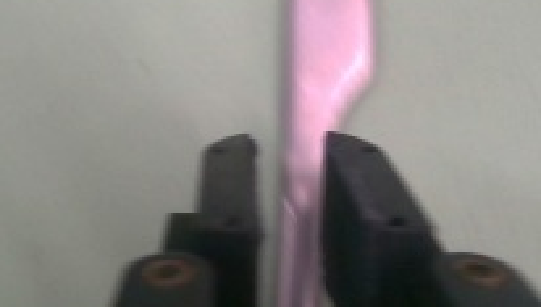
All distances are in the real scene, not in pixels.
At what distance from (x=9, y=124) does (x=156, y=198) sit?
0.048 meters

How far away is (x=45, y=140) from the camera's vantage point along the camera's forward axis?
5.98 inches

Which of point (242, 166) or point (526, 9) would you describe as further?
point (526, 9)

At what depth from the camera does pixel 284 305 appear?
12.1cm

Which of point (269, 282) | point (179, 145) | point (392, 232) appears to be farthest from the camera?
point (179, 145)

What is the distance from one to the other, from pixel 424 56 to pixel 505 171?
0.111 feet

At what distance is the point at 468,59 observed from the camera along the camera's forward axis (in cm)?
14.3

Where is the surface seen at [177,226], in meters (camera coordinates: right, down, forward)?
(-0.014, 0.011, 0.085)

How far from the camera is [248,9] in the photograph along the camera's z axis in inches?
5.95

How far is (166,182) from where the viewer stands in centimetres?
14.6

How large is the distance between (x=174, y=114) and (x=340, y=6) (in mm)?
51

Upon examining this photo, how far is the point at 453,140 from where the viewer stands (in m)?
0.140

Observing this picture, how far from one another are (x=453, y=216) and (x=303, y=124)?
0.042 metres

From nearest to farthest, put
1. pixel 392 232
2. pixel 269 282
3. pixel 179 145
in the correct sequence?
pixel 392 232, pixel 269 282, pixel 179 145

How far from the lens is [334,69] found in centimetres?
13.8

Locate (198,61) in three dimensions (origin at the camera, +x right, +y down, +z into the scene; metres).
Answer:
(-0.019, -0.024, 0.151)

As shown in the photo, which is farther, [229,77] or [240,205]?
[229,77]

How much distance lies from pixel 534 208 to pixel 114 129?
0.346 feet

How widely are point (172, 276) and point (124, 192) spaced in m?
0.082

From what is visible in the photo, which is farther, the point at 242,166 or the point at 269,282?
the point at 269,282

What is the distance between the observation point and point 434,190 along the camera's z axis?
0.457 ft

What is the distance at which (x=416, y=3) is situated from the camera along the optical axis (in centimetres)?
14.6

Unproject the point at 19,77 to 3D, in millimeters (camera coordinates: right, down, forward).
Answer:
(-70, -21, 156)
